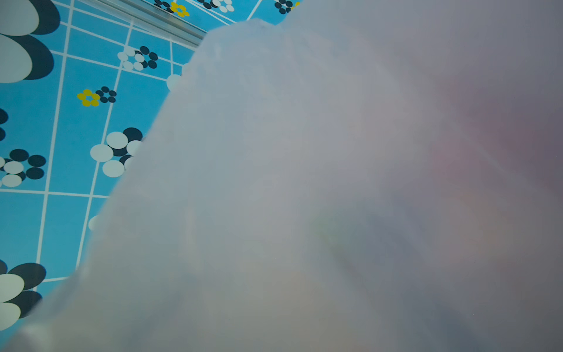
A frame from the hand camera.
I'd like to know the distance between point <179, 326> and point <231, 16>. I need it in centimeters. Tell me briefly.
Roughly 53.9 cm.
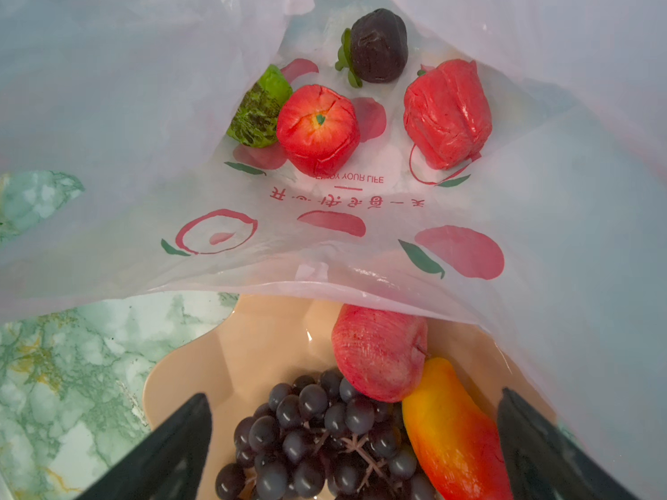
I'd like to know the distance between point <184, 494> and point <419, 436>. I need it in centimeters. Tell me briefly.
Roughly 13.3 cm.
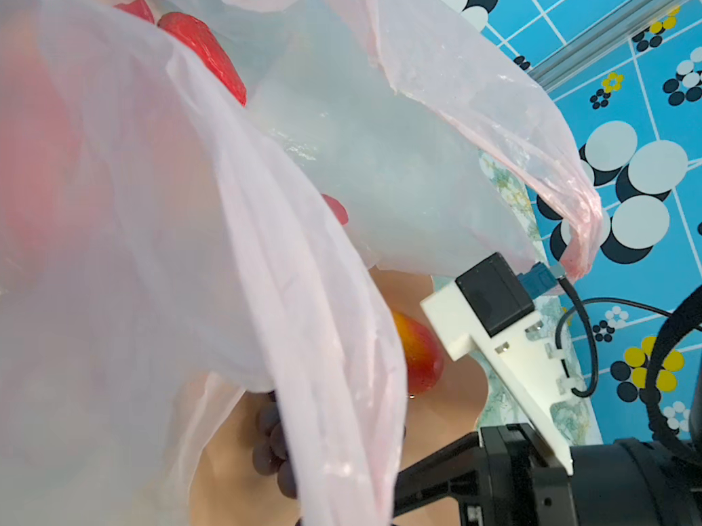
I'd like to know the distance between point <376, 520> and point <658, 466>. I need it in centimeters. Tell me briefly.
Roughly 16.7 cm.
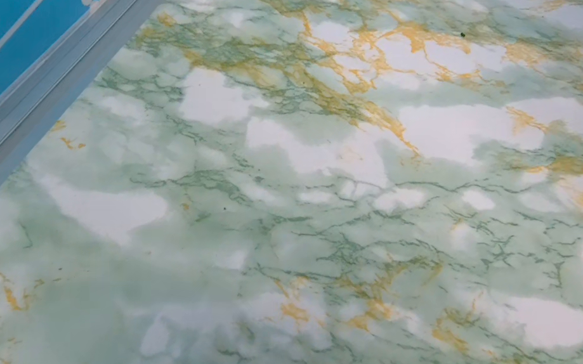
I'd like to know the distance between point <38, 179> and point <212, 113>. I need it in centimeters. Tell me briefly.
Roughly 9.7 cm.
